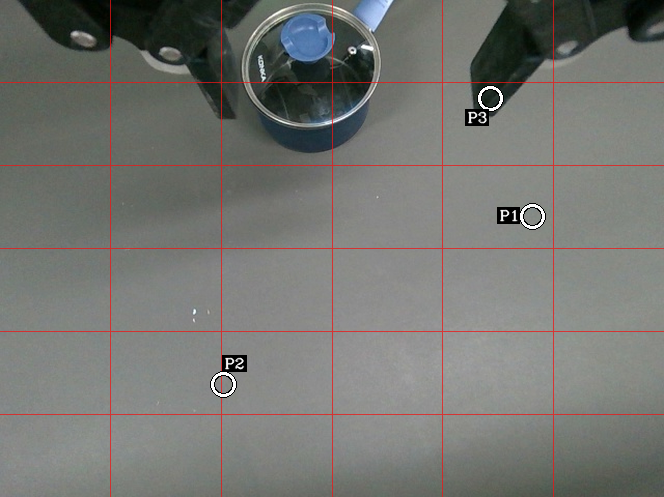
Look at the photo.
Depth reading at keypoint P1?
Around 53.6 cm.
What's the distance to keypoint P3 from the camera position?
Around 13.5 cm.
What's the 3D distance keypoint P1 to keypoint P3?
Around 45.7 cm.
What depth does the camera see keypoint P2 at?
Around 50.4 cm.
